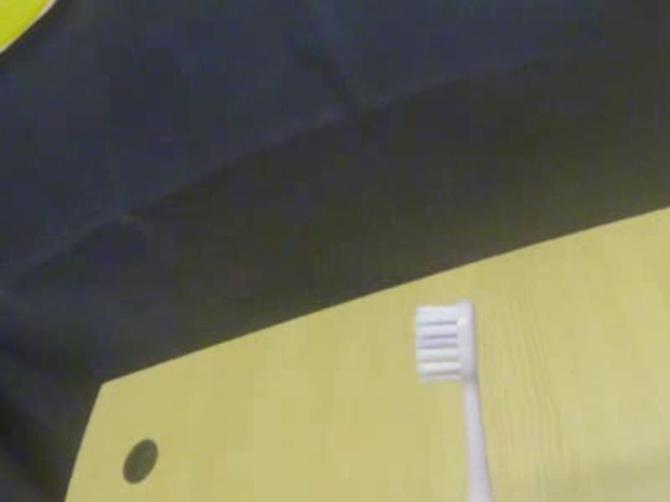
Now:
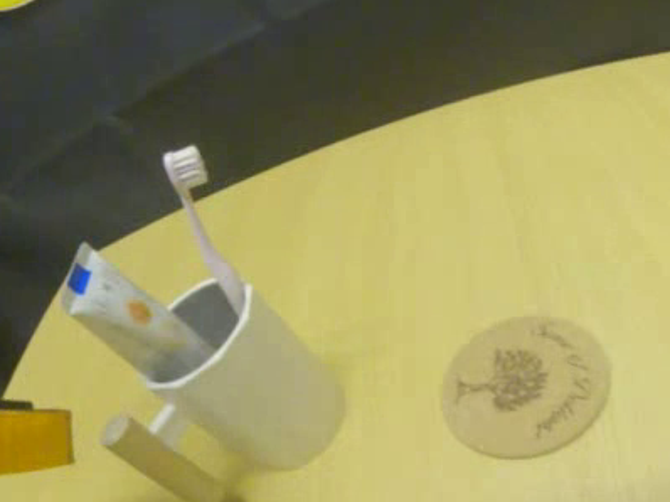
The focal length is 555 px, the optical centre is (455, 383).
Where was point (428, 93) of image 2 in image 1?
[565, 208]
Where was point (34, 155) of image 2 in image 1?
[32, 253]
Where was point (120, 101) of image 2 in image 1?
[138, 196]
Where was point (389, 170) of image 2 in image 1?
[543, 341]
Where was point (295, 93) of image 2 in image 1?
[386, 200]
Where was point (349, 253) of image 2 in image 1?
[529, 499]
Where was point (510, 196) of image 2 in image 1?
out of view
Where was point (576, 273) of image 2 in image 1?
out of view
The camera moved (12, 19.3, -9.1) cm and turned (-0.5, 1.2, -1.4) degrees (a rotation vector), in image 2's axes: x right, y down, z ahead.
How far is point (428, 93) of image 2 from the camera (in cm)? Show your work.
In image 1: (565, 208)
Lens distortion: too large to triangulate
Depth: about 54.2 cm
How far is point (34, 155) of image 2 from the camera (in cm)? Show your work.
In image 1: (32, 253)
Lens distortion: too large to triangulate
Depth: about 58.1 cm
